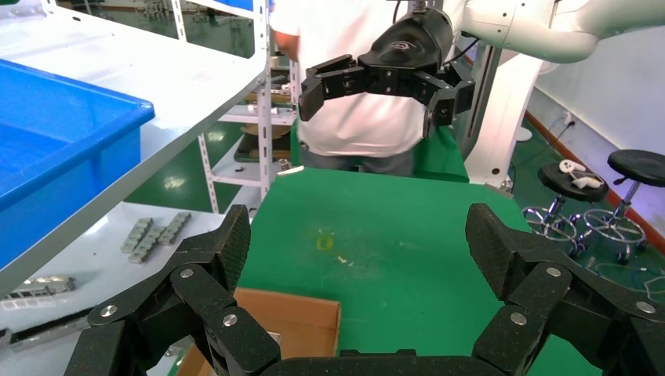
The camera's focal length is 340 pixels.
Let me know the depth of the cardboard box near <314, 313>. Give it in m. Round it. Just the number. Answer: 0.51
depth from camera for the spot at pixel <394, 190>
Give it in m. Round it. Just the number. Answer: 0.86
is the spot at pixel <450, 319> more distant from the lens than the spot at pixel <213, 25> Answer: No.
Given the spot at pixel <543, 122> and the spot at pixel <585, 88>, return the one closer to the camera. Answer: spot at pixel <585, 88>
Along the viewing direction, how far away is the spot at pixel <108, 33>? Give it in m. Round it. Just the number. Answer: 0.69
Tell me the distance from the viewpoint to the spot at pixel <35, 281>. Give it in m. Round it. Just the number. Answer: 0.67
